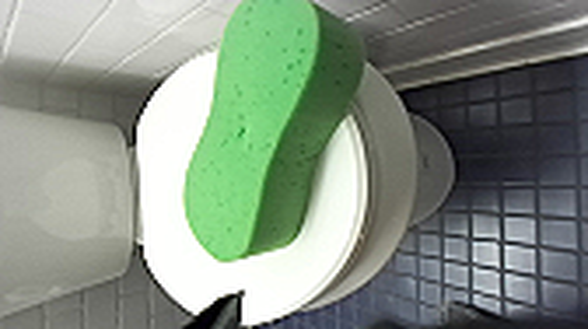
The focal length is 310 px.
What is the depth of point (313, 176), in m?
0.278
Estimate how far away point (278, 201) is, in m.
0.256
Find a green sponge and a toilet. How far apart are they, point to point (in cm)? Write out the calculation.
Green sponge: at (292, 68), depth ~ 21.6 cm
Toilet: at (85, 204), depth ~ 56.8 cm
Gap across the image ~ 40.3 cm
Depth gap = 56.8 - 21.6 = 35.2 cm
Total distance = sqrt(gap across the image**2 + depth gap**2) = sqrt(40.3**2 + 35.2**2) = 53.5 cm
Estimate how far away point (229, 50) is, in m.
0.267
